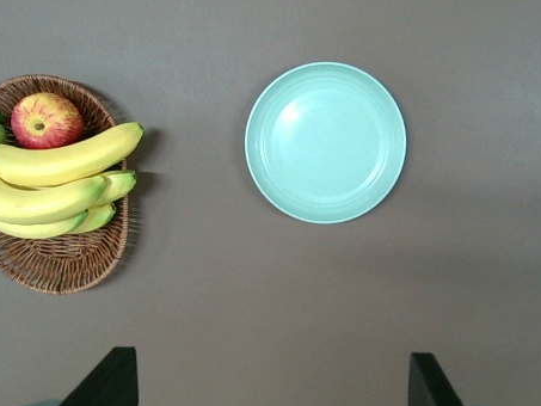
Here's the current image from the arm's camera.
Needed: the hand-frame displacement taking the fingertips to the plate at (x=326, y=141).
Right: 4.0 cm, up: 10.3 cm, forward: 43.6 cm
